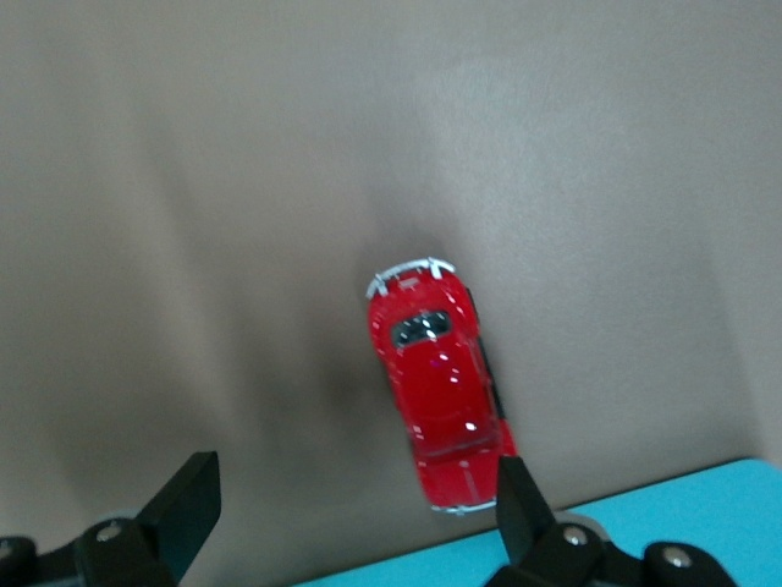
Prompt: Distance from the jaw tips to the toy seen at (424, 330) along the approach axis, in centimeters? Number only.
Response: 2

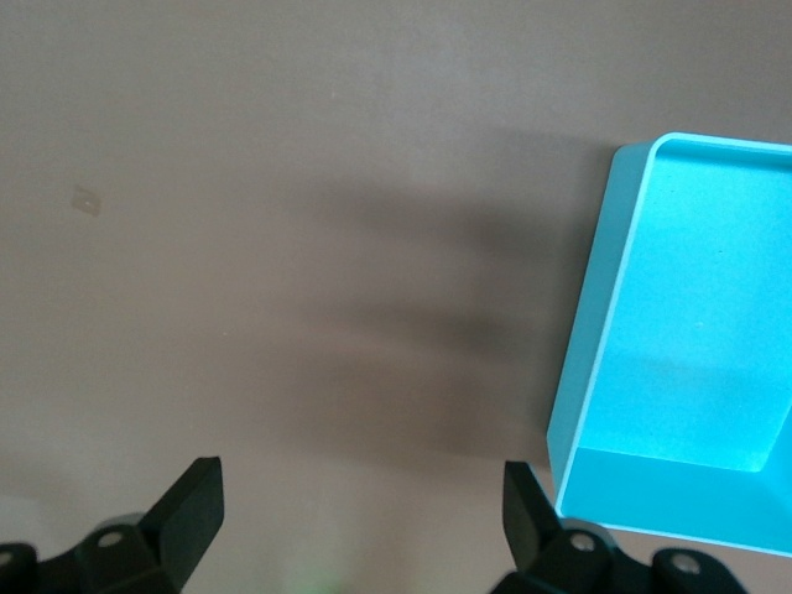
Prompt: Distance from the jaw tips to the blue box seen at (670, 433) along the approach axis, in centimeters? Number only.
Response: 31

